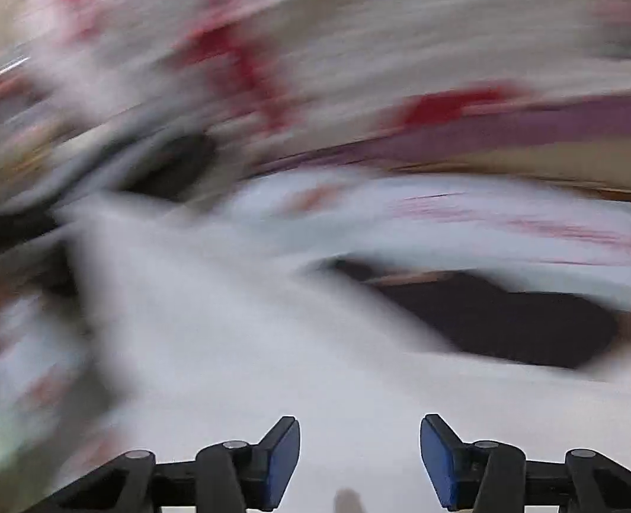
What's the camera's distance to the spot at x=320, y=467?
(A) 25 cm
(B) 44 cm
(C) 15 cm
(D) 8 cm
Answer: (A) 25 cm
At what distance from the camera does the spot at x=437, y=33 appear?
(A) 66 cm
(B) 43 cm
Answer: (B) 43 cm
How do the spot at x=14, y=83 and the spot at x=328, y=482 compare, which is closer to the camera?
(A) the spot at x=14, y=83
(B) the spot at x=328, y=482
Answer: (B) the spot at x=328, y=482
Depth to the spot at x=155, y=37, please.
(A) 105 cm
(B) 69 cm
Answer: (B) 69 cm
